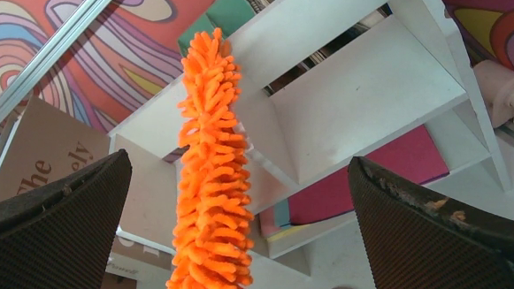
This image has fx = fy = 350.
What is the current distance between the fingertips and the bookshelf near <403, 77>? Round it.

28 cm.

